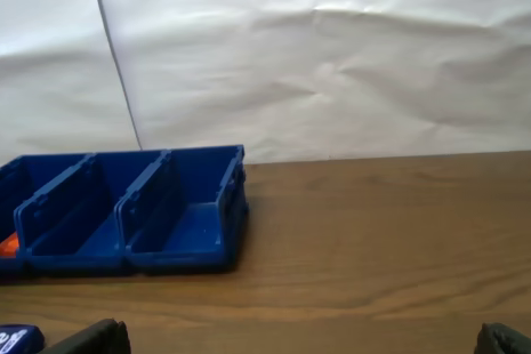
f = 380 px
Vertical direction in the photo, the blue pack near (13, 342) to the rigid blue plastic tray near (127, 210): up.
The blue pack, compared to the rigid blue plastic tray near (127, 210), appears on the left side in the image.
